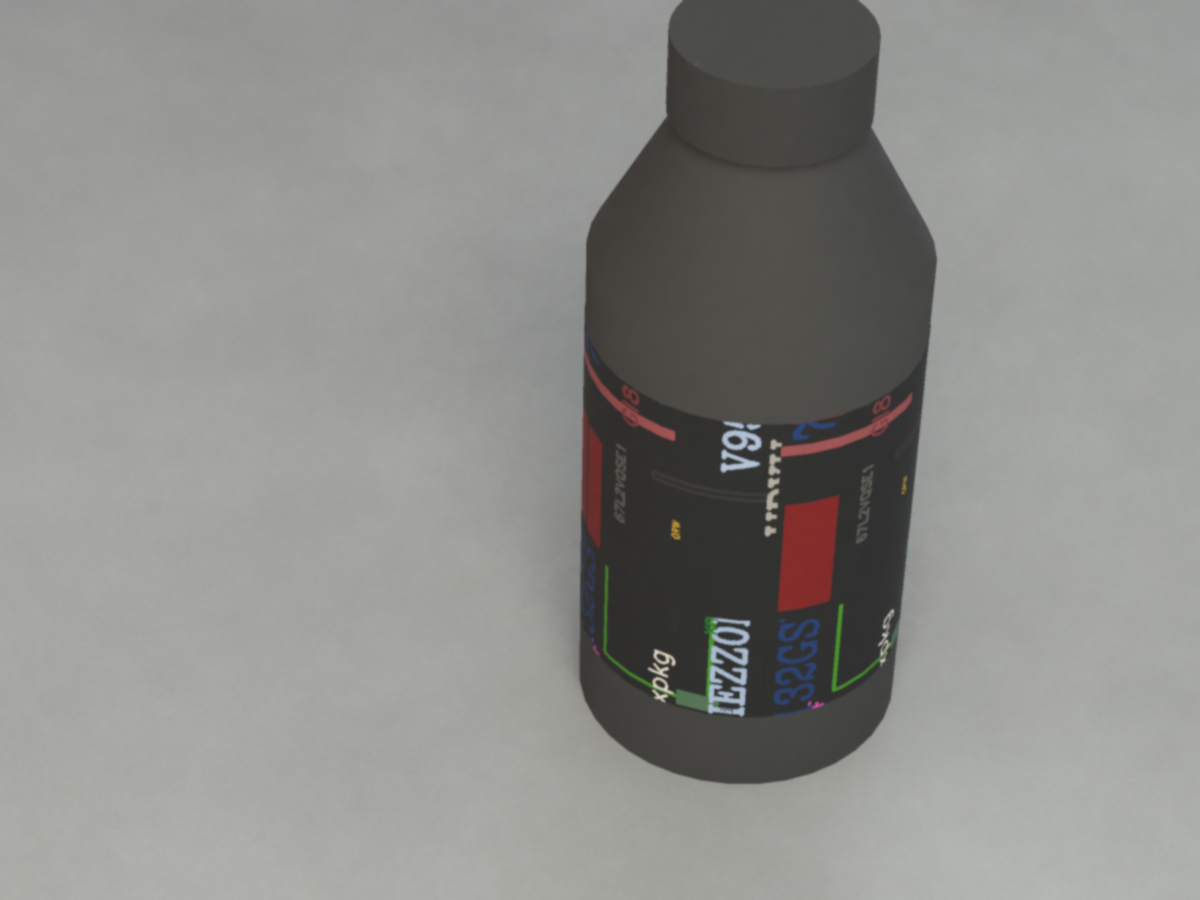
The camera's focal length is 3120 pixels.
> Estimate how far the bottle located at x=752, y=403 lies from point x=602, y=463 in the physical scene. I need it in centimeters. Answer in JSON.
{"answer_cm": 3.4}
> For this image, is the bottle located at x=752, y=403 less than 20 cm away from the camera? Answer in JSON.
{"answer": false}
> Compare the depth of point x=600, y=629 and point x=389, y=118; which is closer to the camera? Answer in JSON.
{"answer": "point x=600, y=629"}
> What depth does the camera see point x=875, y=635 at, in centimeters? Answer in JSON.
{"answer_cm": 49.2}
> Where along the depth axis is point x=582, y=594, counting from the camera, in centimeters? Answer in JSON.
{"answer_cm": 50.2}
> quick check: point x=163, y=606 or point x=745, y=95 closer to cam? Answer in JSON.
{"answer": "point x=745, y=95"}
